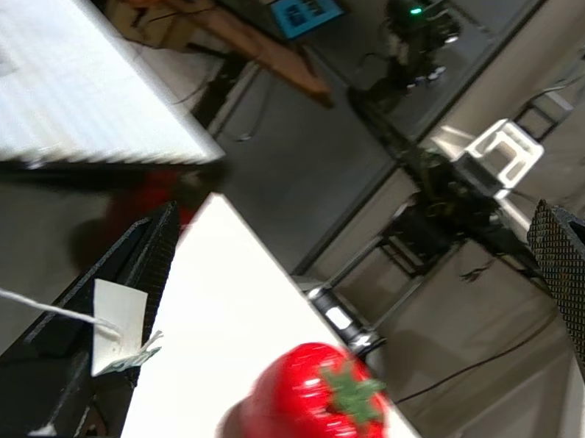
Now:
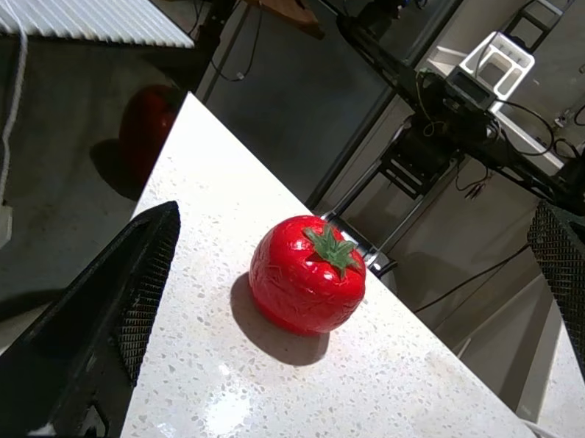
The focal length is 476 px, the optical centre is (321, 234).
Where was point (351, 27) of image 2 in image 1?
[361, 100]
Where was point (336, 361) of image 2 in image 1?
out of view
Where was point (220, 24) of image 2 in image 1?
[230, 83]
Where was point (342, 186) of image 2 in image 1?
[336, 255]
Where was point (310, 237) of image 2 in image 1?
[326, 377]
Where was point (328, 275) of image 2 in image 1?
[345, 434]
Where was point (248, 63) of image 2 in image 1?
[252, 122]
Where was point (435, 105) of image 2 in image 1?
[440, 186]
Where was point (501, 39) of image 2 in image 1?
[510, 127]
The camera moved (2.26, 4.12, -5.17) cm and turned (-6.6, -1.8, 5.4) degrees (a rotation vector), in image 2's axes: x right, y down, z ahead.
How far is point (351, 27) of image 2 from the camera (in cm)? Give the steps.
In image 1: (361, 100)
Lens distortion: small
With the camera's turn undone = (361, 100) rotated by (6.6, 1.8, -5.4) degrees = (362, 34)
Shift in x = 362 - 351 = 11 px
Pixels from centre = 362 - 321 = 41 px
Depth = (focal length * move right - pixels from centre * move ahead) / shift = (476 * 2.26 - 41 * (-5.17)) / 11 = (1075.76 - (-211.97)) / 11 = 1287.73 / 11 = 117.1 cm
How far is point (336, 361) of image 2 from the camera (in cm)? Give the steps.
In image 1: out of view, so can't triangulate
Depth by eye: about 32.5 cm
